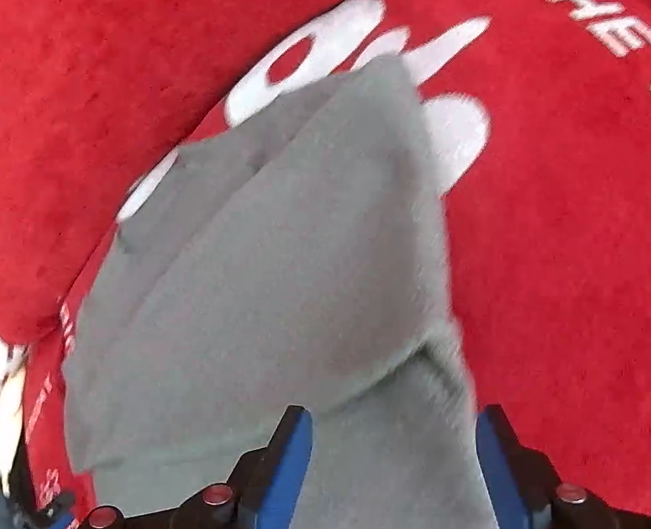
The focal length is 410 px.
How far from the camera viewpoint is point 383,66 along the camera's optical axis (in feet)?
0.671

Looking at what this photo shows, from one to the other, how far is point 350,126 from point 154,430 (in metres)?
0.232

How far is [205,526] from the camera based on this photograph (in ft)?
0.217

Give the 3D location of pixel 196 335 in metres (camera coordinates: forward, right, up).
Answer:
(0.231, -0.078, -0.040)

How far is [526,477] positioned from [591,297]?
3.94 inches

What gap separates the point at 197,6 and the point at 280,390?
24.5 centimetres

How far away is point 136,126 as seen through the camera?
0.298 meters

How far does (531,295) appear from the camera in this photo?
149mm

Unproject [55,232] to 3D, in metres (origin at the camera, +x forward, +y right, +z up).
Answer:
(0.364, -0.292, 0.041)

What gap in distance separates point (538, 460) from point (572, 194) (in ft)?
0.407

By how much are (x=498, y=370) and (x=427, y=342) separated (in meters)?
0.034

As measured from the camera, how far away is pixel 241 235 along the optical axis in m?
0.222

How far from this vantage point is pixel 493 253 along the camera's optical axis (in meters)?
0.162

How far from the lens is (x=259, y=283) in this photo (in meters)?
0.204

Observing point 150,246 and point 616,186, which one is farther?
point 150,246

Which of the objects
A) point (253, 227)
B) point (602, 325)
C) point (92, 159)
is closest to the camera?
point (602, 325)

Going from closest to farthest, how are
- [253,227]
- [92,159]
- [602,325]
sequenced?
[602,325], [253,227], [92,159]

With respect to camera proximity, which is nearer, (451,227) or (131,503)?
(451,227)

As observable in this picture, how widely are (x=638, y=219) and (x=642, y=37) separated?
0.369 ft

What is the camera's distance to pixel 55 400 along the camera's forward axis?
1.778ft

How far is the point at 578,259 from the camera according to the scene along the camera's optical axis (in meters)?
0.141

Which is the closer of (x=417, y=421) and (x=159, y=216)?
(x=417, y=421)

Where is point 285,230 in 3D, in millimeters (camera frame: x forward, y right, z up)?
(201, -20, 17)
